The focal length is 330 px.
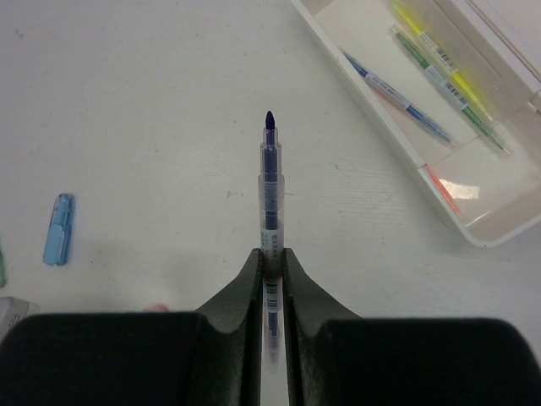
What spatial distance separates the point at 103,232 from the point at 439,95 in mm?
377

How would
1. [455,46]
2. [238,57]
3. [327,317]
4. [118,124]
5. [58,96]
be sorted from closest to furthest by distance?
[327,317], [455,46], [238,57], [118,124], [58,96]

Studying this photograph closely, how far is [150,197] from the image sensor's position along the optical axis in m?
0.366

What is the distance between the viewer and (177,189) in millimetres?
358

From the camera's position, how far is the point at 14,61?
0.441 metres

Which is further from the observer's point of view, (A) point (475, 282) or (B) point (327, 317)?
(A) point (475, 282)

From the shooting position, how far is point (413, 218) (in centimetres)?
29.3

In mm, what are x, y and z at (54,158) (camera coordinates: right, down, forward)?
(-276, -62, 408)

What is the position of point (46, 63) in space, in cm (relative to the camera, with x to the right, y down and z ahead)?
(-29.8, -18.8, 42.5)

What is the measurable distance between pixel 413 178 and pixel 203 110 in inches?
8.86

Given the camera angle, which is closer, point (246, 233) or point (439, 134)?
point (439, 134)

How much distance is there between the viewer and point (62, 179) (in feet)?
1.318

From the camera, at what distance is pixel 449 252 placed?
284 mm

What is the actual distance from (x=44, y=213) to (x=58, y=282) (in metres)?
0.088

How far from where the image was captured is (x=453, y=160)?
286 mm

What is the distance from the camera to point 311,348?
4.5cm

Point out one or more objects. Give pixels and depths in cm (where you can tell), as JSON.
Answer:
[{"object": "yellow pen", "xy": [437, 52], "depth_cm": 28.8}, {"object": "blue cap", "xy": [58, 229], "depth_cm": 38.1}, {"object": "dark blue pen", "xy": [269, 181], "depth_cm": 12.1}, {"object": "green pen", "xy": [448, 89], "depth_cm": 28.5}, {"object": "white two-compartment tray", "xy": [385, 126]}]

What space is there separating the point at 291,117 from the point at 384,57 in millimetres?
102
